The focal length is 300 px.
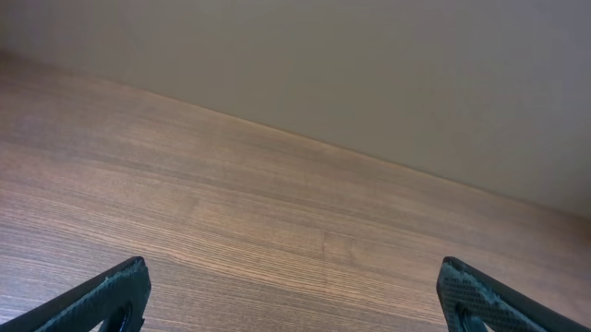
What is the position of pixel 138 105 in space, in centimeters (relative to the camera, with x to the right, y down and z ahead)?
(-27.9, -10.8, 52.4)

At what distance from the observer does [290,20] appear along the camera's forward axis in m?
0.51

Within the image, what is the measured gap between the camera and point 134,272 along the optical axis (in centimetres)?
8.7

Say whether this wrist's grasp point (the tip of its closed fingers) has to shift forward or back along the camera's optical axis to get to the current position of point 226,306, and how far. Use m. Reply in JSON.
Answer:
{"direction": "forward", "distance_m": 0.167}

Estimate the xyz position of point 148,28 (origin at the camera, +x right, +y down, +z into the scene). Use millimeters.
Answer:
(-260, -243, 520)

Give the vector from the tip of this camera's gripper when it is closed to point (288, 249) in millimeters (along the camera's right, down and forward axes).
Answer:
(-8, 61, 248)

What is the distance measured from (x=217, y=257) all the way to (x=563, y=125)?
0.70 meters

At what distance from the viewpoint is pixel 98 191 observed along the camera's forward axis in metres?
0.33

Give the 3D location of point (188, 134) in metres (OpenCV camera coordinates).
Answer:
(-0.178, -0.054, 0.495)

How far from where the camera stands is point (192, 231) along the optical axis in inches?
12.66

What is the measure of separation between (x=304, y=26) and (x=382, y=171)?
31.0 cm

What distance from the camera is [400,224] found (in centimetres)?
45.6

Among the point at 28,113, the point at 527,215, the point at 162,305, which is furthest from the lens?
the point at 527,215

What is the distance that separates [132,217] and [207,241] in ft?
0.27

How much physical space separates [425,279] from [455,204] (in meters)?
0.26

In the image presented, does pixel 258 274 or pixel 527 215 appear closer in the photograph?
pixel 258 274

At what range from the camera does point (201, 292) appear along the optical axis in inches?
10.47

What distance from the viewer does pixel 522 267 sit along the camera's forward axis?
1.503 ft

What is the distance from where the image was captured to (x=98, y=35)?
0.53 m

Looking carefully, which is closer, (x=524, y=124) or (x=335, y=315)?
(x=335, y=315)

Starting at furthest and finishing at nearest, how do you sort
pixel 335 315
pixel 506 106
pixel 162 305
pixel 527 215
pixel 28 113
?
pixel 527 215 > pixel 506 106 > pixel 28 113 > pixel 335 315 > pixel 162 305

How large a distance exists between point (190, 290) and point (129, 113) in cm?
35.2

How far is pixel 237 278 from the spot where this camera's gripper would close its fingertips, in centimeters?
21.5

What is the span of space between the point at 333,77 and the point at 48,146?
1.459ft

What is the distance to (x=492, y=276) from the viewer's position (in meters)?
0.42

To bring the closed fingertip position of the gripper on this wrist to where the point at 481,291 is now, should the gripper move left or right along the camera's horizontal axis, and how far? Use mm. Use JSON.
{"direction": "right", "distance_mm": 47}

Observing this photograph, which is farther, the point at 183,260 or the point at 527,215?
the point at 527,215
